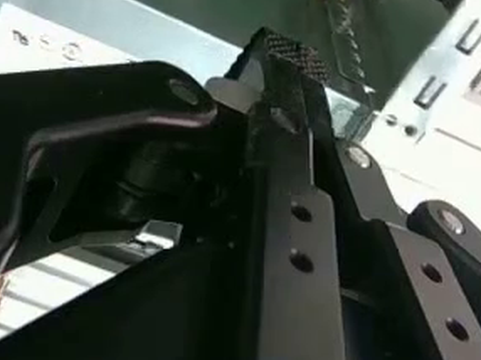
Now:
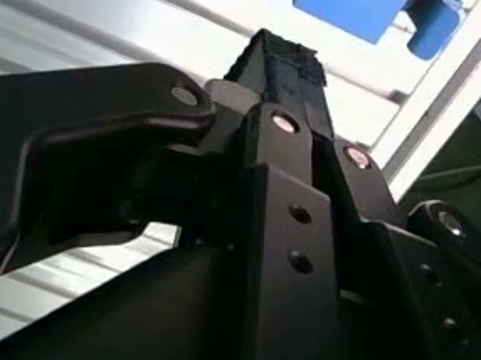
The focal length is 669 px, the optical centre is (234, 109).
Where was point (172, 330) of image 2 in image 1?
on the gripper
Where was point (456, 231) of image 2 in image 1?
on the gripper
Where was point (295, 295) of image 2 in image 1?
on the gripper
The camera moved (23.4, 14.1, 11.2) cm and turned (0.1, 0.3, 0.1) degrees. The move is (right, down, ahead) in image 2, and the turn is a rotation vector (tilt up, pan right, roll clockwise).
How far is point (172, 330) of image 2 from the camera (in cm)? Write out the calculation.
Match in image 1: it moves with the camera, so can't triangulate
Depth ≈ 7.7 cm
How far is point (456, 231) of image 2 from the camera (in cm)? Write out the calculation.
Match in image 1: it moves with the camera, so can't triangulate
Depth ≈ 11.8 cm
